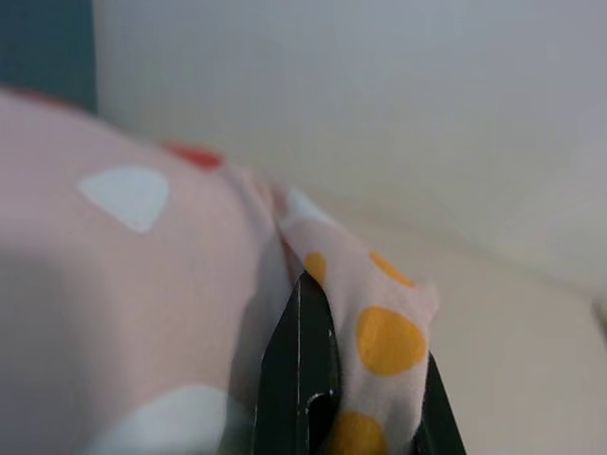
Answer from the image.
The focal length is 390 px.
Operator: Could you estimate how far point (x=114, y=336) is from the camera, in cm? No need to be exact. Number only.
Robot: 7
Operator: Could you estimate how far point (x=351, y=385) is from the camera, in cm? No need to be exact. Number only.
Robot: 7
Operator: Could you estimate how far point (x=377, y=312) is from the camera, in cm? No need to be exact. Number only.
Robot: 7
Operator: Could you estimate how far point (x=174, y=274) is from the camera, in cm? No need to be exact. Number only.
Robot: 9
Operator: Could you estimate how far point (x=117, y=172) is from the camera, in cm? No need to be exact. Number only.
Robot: 10
